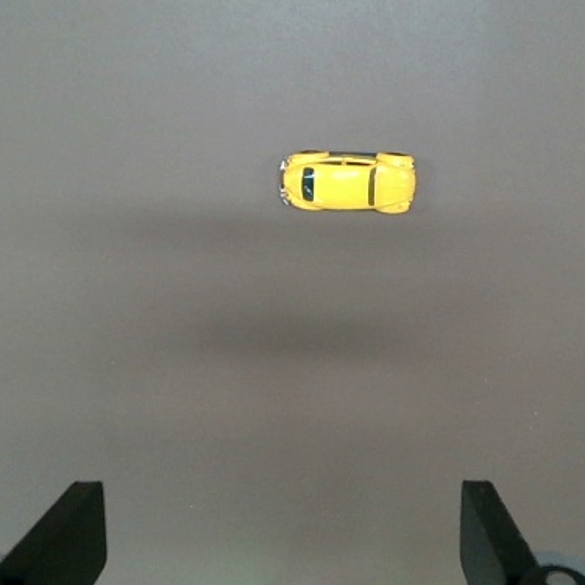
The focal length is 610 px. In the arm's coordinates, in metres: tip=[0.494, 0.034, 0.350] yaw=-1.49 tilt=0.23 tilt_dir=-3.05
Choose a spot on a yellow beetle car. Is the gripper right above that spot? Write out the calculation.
Yellow beetle car: at (320, 181)
Where the gripper would land: (307, 207)
Error right in the picture: about 0.012 m
Error up in the picture: about 0.022 m
Picture right, in the arm's axes = (cos(yaw), sin(yaw)) = (cos(-1.49), sin(-1.49)) = (0.081, -0.997)
Picture up, in the arm's axes = (-sin(yaw), cos(yaw)) = (0.997, 0.081)
Move = error right * picture right + error up * picture up = 0.012 * (0.081, -0.997) + 0.022 * (0.997, 0.081) = (0.023, -0.010) m
Target = tip + move = (0.494, 0.034) + (0.023, -0.010) = (0.517, 0.024) m
Length of the move = sqrt(0.023^2 + (-0.010)^2) = 0.025 m
Lined up (within 0.02 m)? 0.025 >= 0.02, so no
